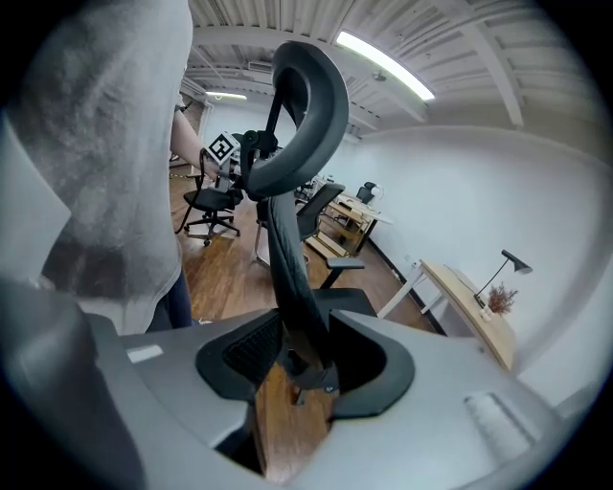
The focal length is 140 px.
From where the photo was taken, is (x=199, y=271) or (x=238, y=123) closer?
(x=199, y=271)

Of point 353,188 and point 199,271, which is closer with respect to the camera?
point 199,271

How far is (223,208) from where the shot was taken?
1319 millimetres

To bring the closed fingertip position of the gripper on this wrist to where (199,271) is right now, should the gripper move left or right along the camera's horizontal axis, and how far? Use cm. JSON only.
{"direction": "left", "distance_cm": 93.3}

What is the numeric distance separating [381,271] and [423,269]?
1258mm

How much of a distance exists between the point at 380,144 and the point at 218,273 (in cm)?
414.3

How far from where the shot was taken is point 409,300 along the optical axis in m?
1.69

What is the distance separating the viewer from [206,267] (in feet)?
3.72

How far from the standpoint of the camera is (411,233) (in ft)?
6.64

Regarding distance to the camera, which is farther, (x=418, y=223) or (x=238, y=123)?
(x=238, y=123)

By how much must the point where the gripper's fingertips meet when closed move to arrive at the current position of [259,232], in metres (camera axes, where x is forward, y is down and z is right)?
(1.197, -0.134, -0.441)

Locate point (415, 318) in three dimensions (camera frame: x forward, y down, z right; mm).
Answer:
(1401, 954, 1326)

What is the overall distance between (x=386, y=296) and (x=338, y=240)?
44.39 inches

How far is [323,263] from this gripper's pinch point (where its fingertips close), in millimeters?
1687

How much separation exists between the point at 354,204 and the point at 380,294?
1.28m

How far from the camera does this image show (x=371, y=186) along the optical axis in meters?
3.17

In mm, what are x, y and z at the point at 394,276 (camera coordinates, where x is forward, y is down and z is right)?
(2106, 578, 1415)

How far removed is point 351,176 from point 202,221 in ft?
13.65

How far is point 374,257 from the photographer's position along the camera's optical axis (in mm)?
2450

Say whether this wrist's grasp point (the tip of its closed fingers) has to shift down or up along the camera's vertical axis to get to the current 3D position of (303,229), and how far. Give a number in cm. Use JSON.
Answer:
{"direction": "up", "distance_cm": 15.4}

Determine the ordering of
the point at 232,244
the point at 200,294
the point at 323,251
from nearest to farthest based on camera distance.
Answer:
the point at 200,294, the point at 232,244, the point at 323,251

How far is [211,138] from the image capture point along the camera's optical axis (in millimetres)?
3616

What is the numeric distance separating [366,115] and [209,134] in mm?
4767

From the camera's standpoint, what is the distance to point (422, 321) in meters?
1.38

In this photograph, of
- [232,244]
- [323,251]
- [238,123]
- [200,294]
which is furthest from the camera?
[238,123]

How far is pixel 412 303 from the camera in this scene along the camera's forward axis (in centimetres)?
162.5

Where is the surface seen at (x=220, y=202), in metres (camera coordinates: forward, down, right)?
(1.287, -0.382, -0.860)
